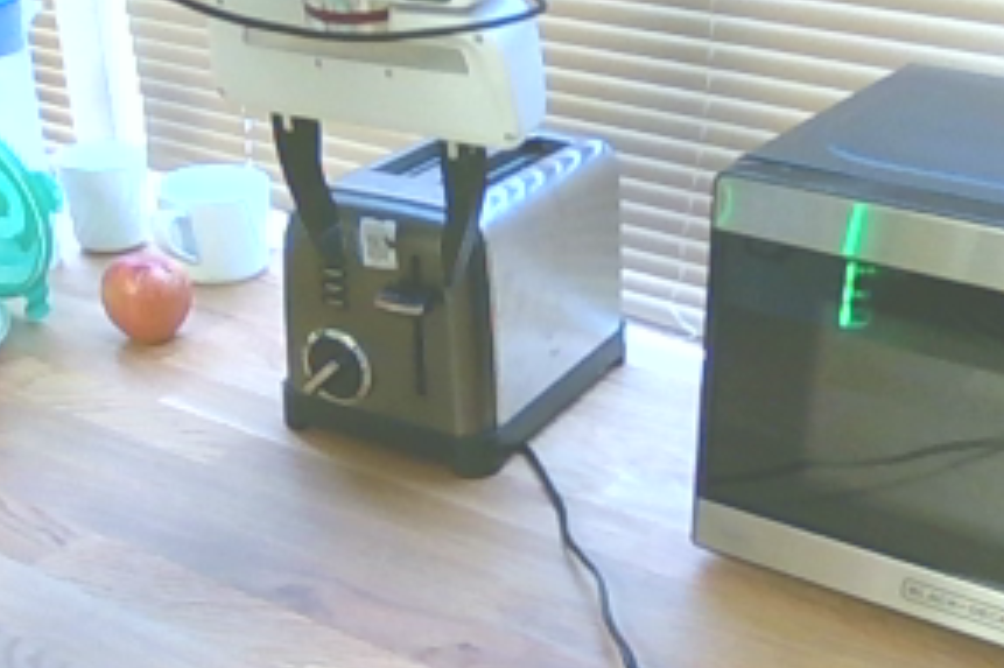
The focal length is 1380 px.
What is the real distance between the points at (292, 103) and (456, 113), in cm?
10.6
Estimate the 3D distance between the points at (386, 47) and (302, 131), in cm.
8.8
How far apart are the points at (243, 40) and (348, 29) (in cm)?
7.0
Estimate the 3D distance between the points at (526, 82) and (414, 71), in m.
0.06
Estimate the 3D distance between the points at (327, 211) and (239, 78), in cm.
8.9
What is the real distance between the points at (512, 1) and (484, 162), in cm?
9.9
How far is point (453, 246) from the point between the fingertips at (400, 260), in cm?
5.1
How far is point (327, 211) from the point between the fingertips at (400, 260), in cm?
5.2
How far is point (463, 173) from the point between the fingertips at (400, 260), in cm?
9.0
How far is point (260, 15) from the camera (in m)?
0.75
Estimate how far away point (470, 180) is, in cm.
76.4
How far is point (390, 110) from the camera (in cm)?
75.0
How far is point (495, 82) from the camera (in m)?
0.71
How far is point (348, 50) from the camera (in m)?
0.74
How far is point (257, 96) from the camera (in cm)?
78.4
